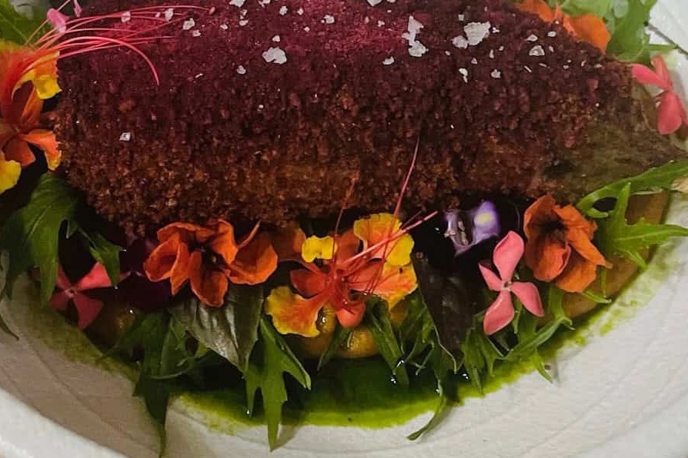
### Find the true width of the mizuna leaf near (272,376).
Somewhere near 0.018 m.

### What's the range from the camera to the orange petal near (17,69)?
Estimated at 0.360 m.

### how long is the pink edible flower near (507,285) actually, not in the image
My estimate is 0.027 m.

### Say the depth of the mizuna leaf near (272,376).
Somewhere near 0.356 m.

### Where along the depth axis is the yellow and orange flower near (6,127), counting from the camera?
About 0.362 m from the camera.

